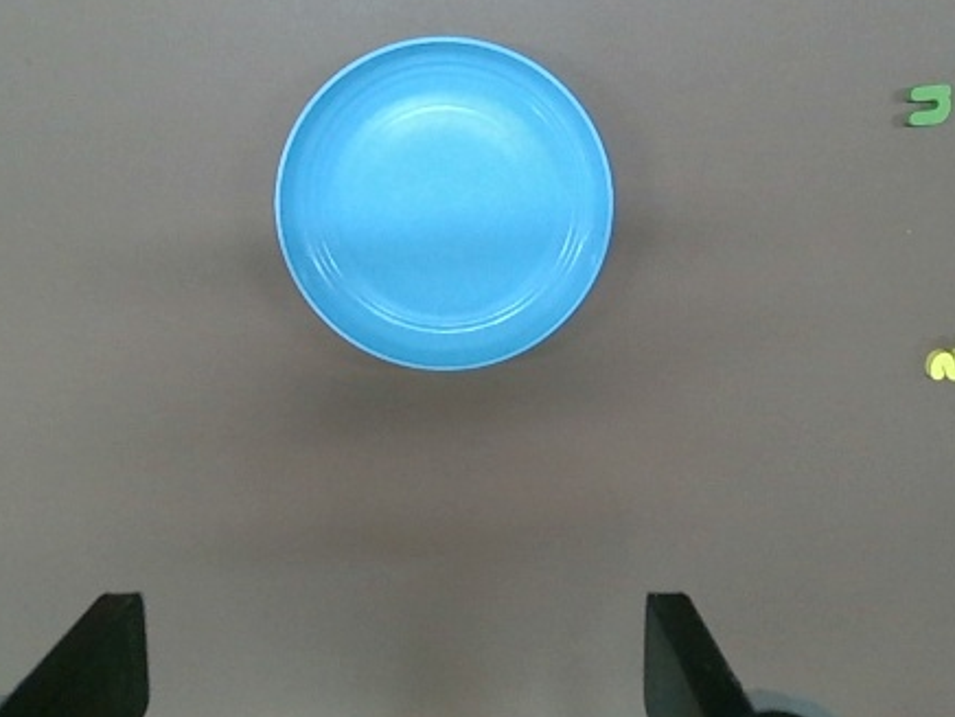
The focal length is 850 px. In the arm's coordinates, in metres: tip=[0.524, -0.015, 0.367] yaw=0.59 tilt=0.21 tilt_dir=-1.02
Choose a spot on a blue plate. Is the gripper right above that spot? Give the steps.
Blue plate: pixel (441, 198)
Spot straight below the gripper: (438, 215)
Offset right in the picture ~ 0.003 m
Offset up in the picture ~ 0.010 m
Picture right, in the arm's axes = (cos(yaw), sin(yaw)) = (cos(0.59), sin(0.59)) = (0.831, 0.556)
Picture up, in the arm's axes = (-sin(yaw), cos(yaw)) = (-0.556, 0.831)
Move = offset right * picture right + offset up * picture up = 0.003 * (0.831, 0.556) + 0.010 * (-0.556, 0.831) = (-0.003, 0.010) m
New position = tip + move = (0.524, -0.015) + (-0.003, 0.010) = (0.521, -0.005) m
Distance to move = sqrt((-0.003)**2 + 0.010**2) = 0.010 m
Lined up (within 0.02 m)? 0.010 < 0.02, so yes
